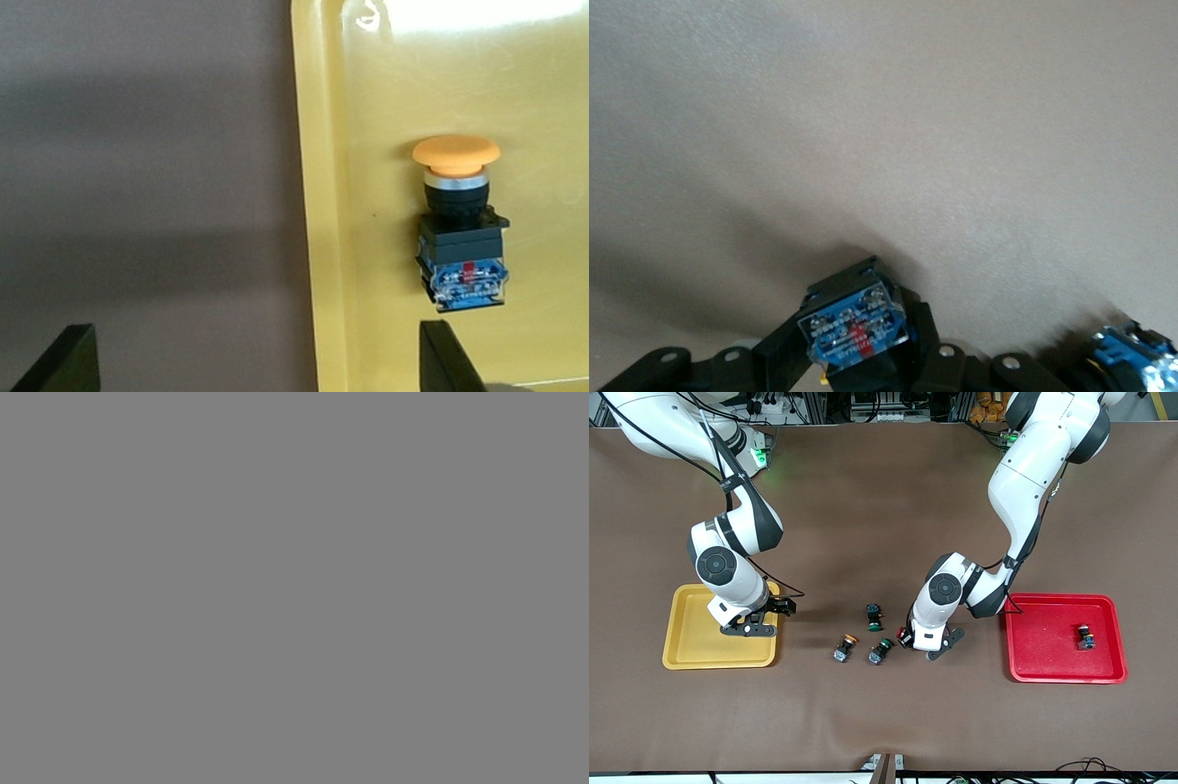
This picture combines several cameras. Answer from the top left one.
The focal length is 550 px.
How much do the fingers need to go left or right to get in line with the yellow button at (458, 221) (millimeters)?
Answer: Right: 87 mm.
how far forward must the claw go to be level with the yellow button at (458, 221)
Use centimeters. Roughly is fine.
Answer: About 9 cm.
